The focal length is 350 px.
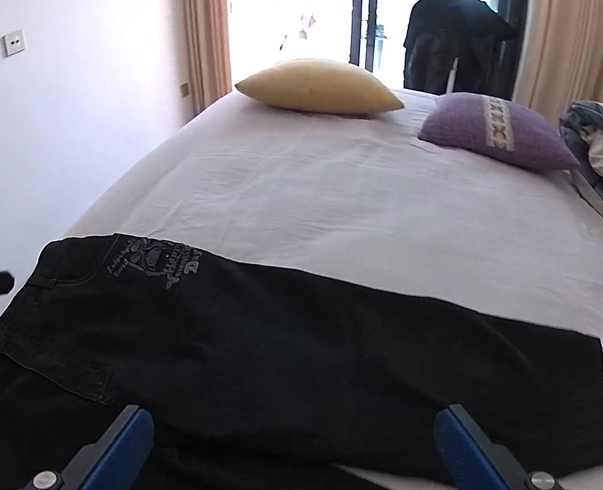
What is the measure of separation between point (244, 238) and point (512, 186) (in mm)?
595

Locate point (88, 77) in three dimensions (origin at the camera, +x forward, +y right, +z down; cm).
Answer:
(119.1, -90.6, -78.8)

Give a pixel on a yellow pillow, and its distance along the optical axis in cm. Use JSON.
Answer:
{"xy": [320, 87], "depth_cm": 83.9}

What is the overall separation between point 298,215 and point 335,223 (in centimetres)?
5.3

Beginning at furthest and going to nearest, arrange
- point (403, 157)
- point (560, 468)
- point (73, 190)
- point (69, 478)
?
1. point (73, 190)
2. point (403, 157)
3. point (560, 468)
4. point (69, 478)

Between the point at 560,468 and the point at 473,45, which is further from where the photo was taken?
the point at 473,45

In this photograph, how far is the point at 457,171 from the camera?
0.68 metres

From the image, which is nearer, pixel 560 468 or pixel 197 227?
pixel 560 468

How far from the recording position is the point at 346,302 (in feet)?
1.08

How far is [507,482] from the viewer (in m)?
0.06

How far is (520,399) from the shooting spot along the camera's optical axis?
268 mm

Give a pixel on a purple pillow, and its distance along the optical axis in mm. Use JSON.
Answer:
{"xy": [497, 132], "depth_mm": 753}

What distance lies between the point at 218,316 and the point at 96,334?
0.12 meters

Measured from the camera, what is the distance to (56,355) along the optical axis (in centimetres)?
25.2

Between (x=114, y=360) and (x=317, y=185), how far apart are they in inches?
16.21

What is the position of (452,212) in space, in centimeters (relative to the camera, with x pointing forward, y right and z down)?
(53.9, 24.9, -6.1)

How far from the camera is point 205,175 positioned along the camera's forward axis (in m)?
0.58

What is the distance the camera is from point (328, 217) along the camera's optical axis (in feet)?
1.62

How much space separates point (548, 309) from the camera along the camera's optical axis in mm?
382
